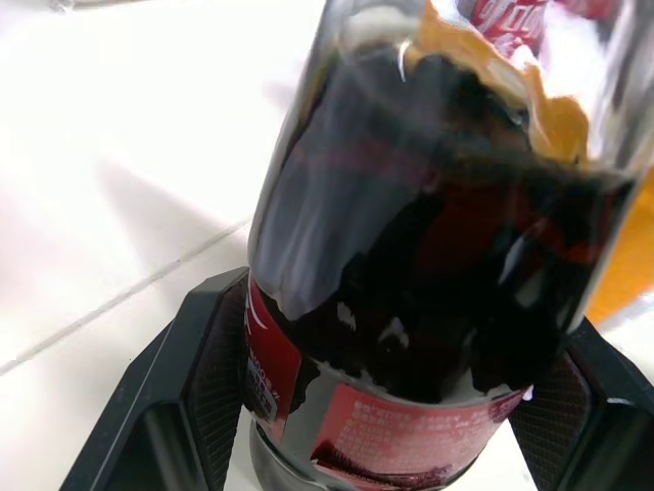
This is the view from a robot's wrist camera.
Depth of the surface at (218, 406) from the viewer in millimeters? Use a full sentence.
In this image, the depth of the surface at (218, 406) is roughly 66 mm.
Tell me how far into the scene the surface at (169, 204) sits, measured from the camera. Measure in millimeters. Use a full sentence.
The distance from the camera to the surface at (169, 204) is 209 mm.
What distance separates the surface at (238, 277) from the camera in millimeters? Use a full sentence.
Seen from the camera, the surface at (238, 277) lies at a depth of 78 mm.
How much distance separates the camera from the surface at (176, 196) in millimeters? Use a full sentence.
From the viewpoint of this photo, the surface at (176, 196) is 213 mm away.
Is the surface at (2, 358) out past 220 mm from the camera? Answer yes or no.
no
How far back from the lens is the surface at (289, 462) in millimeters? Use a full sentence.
The picture puts the surface at (289, 462) at a depth of 71 mm.
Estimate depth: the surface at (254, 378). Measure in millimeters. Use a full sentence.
The camera sees the surface at (254, 378) at a depth of 68 mm.
